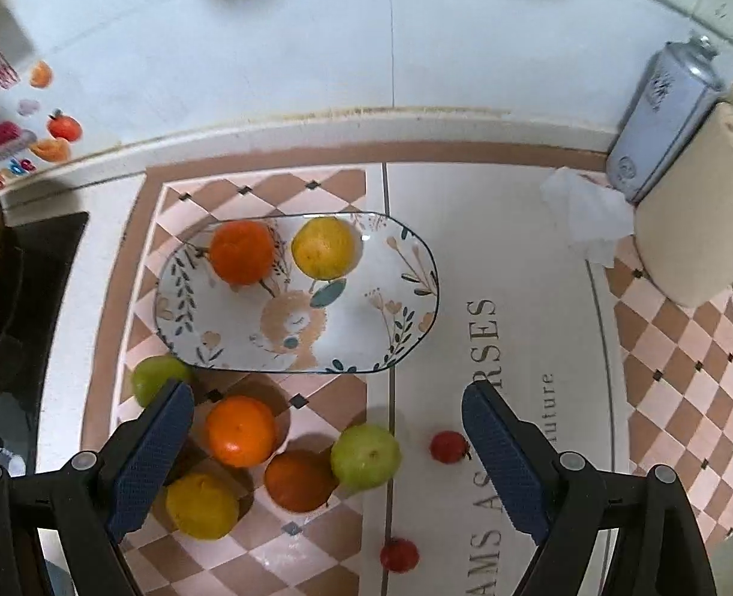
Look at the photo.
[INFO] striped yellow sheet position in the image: No striped yellow sheet in view
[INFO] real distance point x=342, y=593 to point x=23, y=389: 449 mm
